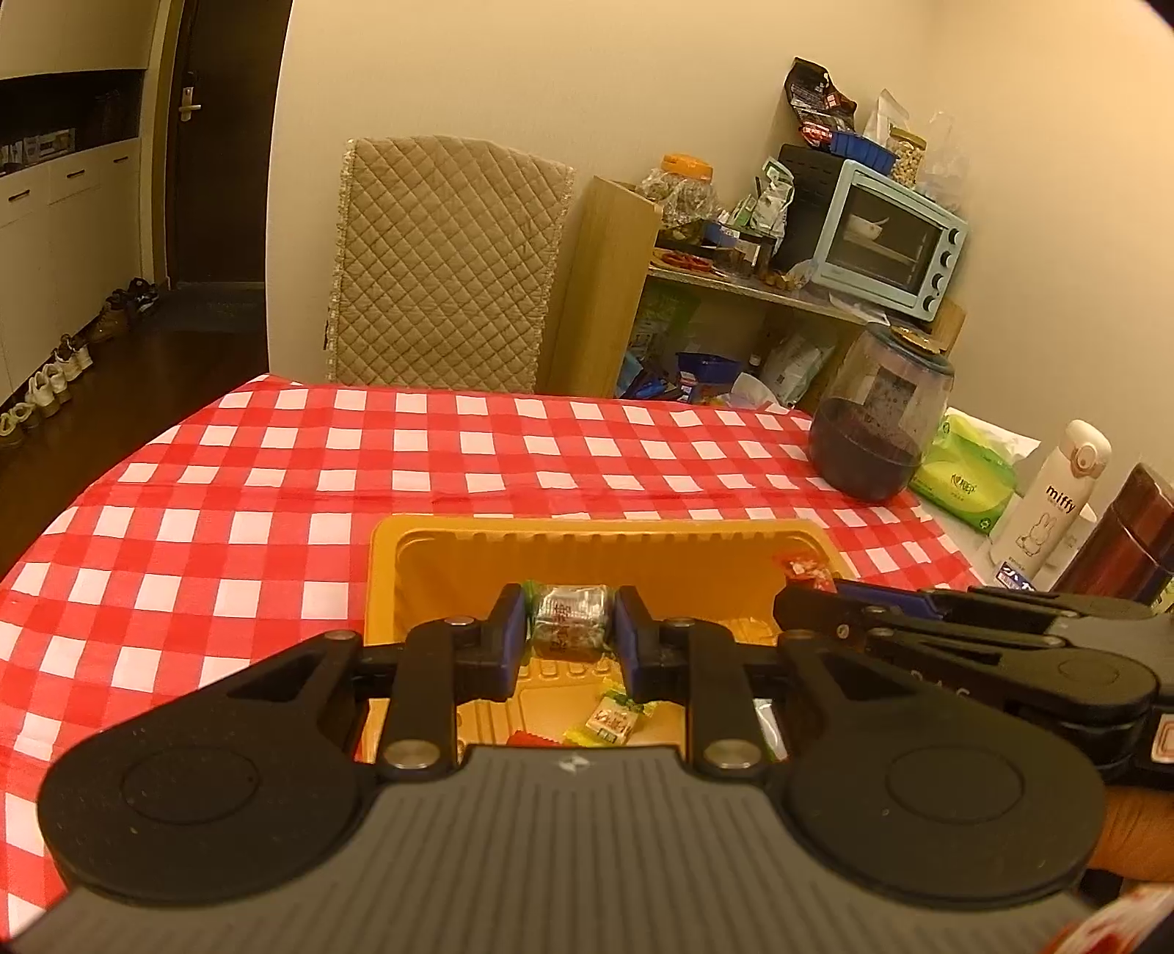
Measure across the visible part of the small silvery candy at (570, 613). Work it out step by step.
Real size ≈ 2.0 cm
Edge pixels: (566, 657), (574, 585)
Apparent size = √((574 - 566)² + (657 - 585)²) = 72 px
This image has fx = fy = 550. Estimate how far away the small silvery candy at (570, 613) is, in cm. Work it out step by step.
Distance = focal length · real size / apparent size = 550 · 2.0 / 72 = 15.3 cm
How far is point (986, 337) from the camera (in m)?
1.015
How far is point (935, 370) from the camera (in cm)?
42.3
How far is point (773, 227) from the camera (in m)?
1.080
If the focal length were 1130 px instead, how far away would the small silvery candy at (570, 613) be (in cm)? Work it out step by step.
Distance = focal length · real size / apparent size = 1130 · 2.0 / 72 = 31.4 cm
